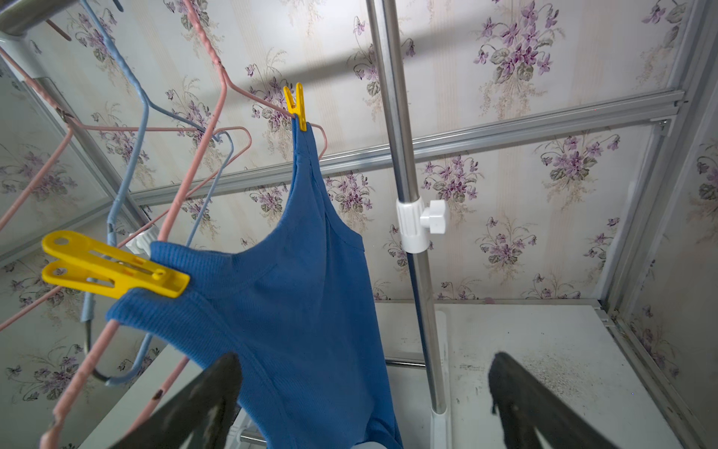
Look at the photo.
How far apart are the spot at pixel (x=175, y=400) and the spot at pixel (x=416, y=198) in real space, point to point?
Best guess: 20.1 cm.

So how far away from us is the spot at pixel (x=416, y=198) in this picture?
22.9 cm, roughly.

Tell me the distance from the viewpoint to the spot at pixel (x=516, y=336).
Estimated at 53.4 cm.

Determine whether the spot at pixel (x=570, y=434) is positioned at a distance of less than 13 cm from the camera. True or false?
True

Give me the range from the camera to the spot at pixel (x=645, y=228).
The camera is 46.1 cm from the spot at pixel (x=645, y=228).

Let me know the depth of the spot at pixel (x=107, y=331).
Looks like 11.1 cm.

